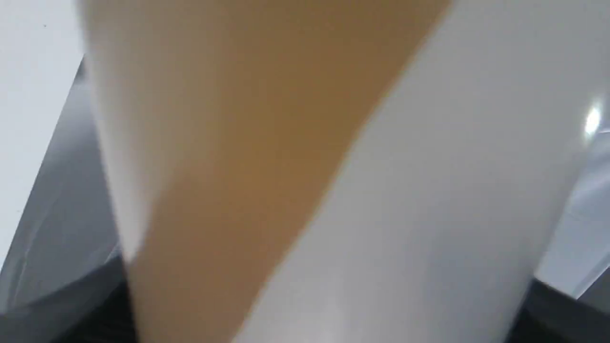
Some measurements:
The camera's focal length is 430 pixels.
Compute the depth of the spot at (45, 58) in camera coordinates. [centimeters] No need to be exact. Digits only. -> 36
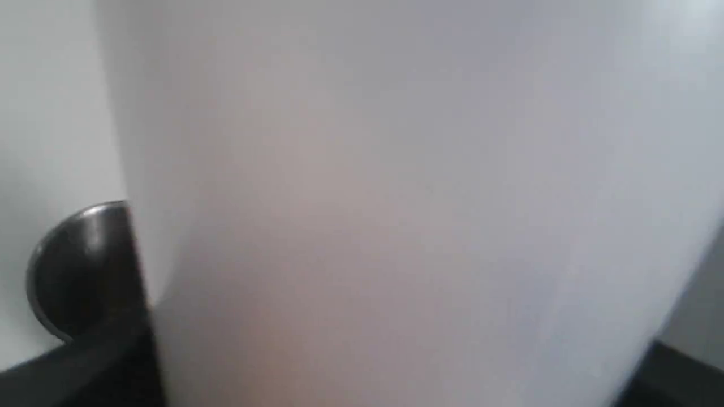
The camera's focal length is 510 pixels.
Compute the depth of the steel cup at pixel (80, 265) in camera coordinates. [centimeters] No need to be exact. Digits only. -> 28
